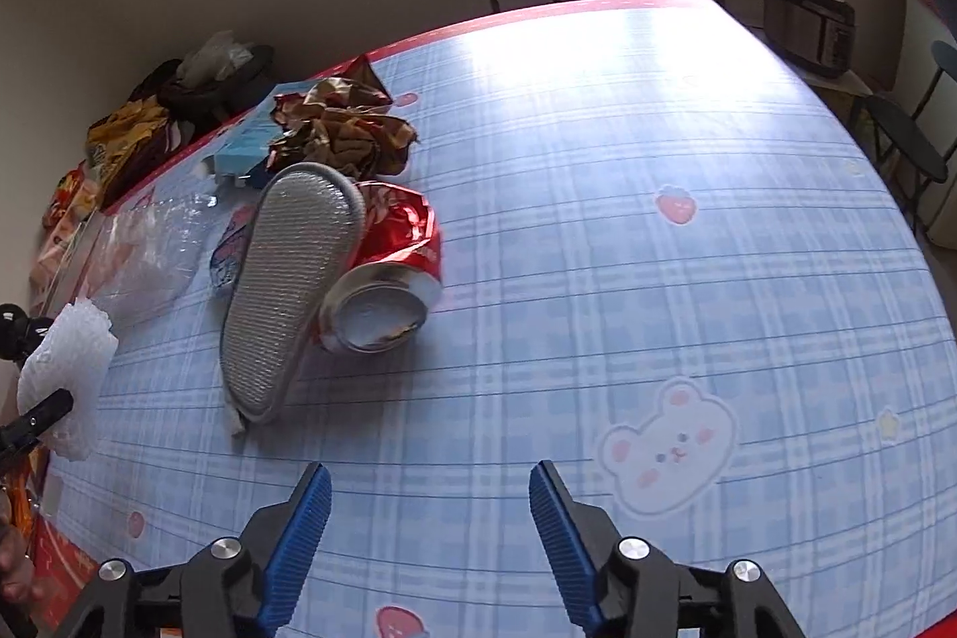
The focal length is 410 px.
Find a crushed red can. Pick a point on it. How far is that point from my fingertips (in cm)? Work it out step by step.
Where the fingertips would meet: at (431, 475), depth ≈ 12.9 cm
Crushed red can: at (387, 295), depth ≈ 19.3 cm
Forward = object depth − fingertip depth = 19.3 − 12.9 = 6.4 cm
Right of the fingertips ≈ -2.0 cm
Down from the fingertips ≈ -6.7 cm
Total distance = √(forward² + right² + down²) = √(6.4² + (-2.0)² + (-6.7)²) = 9.5 cm
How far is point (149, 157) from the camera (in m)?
0.737
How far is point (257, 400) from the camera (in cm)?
23.0
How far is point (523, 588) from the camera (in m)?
0.159
